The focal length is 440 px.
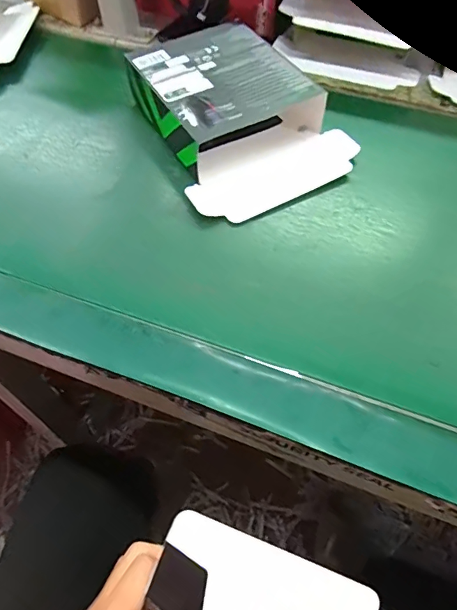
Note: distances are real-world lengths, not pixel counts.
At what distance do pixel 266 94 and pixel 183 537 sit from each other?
427 millimetres

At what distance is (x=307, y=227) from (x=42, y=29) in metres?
0.542

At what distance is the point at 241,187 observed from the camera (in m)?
0.481

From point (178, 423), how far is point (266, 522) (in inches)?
11.98

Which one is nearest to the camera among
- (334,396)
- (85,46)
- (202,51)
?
(334,396)

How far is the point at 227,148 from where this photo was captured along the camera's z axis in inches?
20.50

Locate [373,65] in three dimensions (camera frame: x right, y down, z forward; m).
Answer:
(0.204, -0.337, 0.628)

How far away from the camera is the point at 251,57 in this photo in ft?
1.697

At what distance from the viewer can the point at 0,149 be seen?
540 mm

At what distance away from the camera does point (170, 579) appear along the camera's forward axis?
0.951 feet

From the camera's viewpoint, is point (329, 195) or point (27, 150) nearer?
point (329, 195)

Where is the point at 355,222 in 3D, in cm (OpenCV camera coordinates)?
(13.1, -8.5, 45.7)

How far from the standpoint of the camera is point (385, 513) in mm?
937

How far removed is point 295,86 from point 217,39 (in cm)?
13.3

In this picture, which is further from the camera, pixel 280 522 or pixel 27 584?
pixel 280 522

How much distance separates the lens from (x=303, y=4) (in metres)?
0.618

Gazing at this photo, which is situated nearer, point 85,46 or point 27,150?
point 27,150

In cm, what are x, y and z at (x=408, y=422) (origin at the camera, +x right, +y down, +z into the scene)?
(13.2, 8.6, 32.6)

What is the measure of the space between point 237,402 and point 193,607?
13.5 centimetres

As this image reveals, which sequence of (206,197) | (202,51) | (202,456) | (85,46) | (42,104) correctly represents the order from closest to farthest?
1. (206,197)
2. (202,51)
3. (42,104)
4. (85,46)
5. (202,456)

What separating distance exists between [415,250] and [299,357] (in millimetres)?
158

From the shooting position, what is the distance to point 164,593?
29.0 centimetres

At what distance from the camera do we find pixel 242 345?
41.6 cm
